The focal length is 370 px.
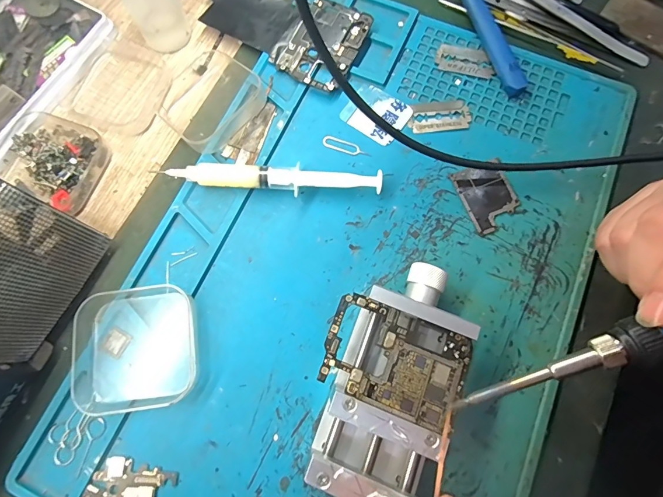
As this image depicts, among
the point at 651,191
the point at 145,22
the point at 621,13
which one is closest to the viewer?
the point at 651,191

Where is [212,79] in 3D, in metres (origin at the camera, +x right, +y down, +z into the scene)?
(-0.085, -0.121, 0.253)

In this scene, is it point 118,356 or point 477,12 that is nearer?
point 118,356

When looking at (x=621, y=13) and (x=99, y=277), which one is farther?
(x=621, y=13)

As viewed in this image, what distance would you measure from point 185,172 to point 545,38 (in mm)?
267

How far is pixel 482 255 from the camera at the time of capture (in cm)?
22.8

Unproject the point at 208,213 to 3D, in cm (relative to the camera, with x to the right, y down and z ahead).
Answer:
(-7.8, -2.3, 22.7)

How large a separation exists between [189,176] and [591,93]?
275 mm

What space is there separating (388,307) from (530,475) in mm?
114

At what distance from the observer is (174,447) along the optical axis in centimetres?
19.8

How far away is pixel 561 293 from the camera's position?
0.732 feet

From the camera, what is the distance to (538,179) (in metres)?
0.239

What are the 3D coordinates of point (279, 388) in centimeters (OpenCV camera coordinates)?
(-2.9, 7.8, 20.8)

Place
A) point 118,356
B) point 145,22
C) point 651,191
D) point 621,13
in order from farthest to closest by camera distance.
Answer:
point 621,13 → point 145,22 → point 118,356 → point 651,191

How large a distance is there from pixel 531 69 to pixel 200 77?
0.769ft

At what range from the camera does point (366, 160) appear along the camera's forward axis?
0.240 metres

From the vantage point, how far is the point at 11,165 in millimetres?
231

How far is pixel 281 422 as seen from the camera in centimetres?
20.4

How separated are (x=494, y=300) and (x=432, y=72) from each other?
16.1 cm

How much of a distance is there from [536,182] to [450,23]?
133mm

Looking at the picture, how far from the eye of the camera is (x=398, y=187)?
0.237 metres

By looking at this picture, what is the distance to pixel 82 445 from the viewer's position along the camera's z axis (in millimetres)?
197

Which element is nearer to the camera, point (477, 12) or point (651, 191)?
point (651, 191)
